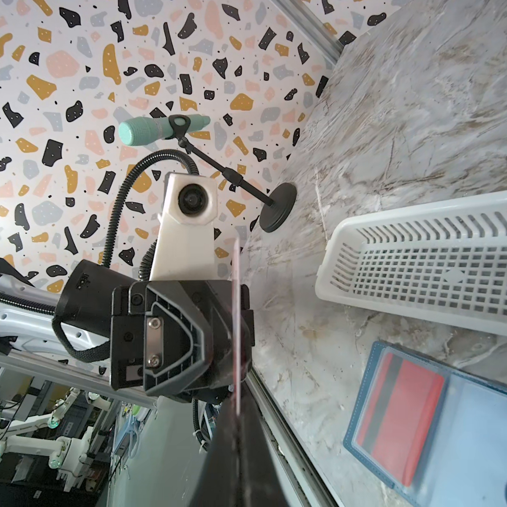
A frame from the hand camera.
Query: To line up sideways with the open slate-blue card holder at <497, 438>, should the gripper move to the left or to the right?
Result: right
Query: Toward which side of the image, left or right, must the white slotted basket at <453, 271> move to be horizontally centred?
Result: left
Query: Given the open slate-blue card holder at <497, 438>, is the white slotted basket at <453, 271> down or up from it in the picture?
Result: up
